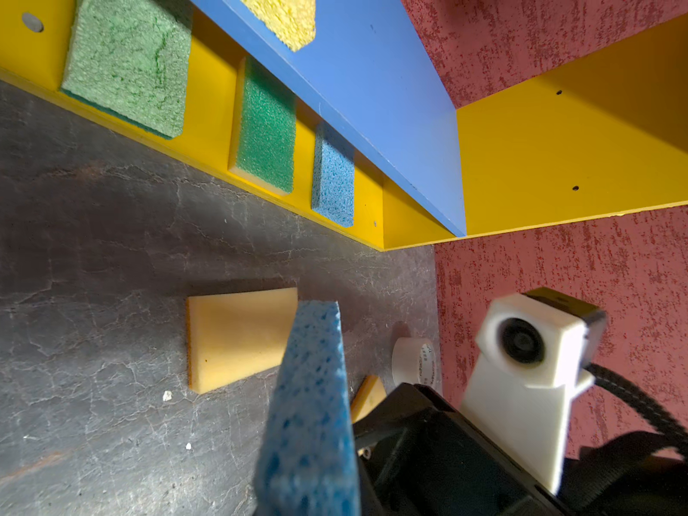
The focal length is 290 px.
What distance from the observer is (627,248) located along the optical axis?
2.059 ft

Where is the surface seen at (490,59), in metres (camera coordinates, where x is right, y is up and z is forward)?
(0.276, 0.353, 0.578)

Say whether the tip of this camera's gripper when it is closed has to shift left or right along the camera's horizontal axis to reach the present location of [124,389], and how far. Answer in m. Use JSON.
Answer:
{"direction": "left", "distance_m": 0.144}

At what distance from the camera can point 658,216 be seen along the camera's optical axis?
611 mm

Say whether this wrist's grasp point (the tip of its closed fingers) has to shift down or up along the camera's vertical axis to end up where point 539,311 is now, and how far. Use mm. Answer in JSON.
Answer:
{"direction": "up", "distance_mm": 28}

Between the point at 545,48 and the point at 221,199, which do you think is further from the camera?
the point at 545,48

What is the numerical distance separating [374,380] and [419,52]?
0.409 meters

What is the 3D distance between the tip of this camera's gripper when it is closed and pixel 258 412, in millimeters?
219

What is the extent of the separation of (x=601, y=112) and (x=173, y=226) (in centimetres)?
49.6

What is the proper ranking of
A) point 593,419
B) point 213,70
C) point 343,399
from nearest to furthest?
point 343,399
point 213,70
point 593,419

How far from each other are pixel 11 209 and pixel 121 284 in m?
0.071

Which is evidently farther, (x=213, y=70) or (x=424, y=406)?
(x=213, y=70)

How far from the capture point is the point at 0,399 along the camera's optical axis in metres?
0.142

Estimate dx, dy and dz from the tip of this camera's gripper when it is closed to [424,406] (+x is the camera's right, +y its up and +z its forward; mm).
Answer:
(54, -27, 73)

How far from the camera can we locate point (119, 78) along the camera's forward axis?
18.1 centimetres

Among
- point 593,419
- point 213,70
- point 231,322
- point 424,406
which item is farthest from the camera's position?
point 593,419

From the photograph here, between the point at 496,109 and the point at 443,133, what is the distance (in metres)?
0.114

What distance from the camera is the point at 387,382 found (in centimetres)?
49.6

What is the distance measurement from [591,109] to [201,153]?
1.507 feet

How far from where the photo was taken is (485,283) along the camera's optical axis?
2.483 feet

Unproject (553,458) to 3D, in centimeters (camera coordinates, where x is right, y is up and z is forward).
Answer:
(8.9, -8.1, 13.5)

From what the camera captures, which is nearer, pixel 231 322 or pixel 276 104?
pixel 231 322

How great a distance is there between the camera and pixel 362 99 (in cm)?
22.2

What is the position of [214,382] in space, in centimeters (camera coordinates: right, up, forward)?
(-10.5, -9.4, 22.5)

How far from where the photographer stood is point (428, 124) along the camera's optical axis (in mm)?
354

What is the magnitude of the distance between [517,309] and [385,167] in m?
0.156

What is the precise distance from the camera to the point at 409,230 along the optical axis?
498mm
